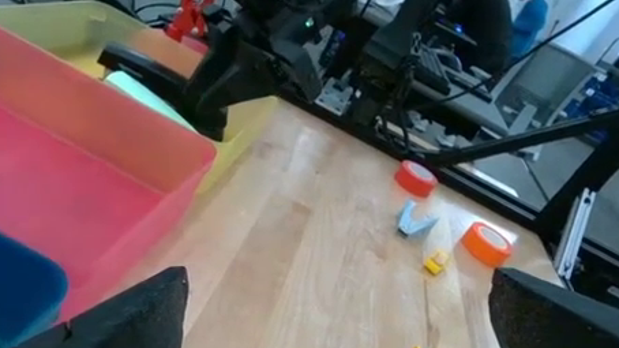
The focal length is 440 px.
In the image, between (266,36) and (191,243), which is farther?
(266,36)

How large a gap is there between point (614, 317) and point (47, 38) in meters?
0.56

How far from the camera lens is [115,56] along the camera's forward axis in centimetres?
46.0

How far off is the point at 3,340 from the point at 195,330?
0.369 feet

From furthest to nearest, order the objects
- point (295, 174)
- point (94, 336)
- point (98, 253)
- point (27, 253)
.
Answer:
point (295, 174) → point (98, 253) → point (27, 253) → point (94, 336)

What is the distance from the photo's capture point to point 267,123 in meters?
0.64

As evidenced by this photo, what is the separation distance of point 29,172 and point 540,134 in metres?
0.68

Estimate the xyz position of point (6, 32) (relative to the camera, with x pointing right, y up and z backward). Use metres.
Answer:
(-0.260, 0.122, -0.375)

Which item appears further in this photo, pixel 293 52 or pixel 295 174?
pixel 295 174

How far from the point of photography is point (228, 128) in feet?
1.79

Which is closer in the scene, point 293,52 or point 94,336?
point 94,336

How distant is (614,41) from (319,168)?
16.455 feet

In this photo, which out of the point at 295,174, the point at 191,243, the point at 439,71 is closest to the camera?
the point at 191,243

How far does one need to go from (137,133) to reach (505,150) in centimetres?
56.9

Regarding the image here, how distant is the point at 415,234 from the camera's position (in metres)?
0.54

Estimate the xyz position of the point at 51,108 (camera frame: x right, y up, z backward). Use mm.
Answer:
(-231, 58, -389)

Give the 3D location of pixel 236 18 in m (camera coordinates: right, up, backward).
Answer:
(-0.069, 0.145, -0.422)

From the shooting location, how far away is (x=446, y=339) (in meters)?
0.41

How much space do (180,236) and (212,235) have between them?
30 mm

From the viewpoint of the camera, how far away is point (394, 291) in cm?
43.7

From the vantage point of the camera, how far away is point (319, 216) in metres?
0.49

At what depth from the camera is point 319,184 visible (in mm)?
554

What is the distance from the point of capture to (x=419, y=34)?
69.3 centimetres
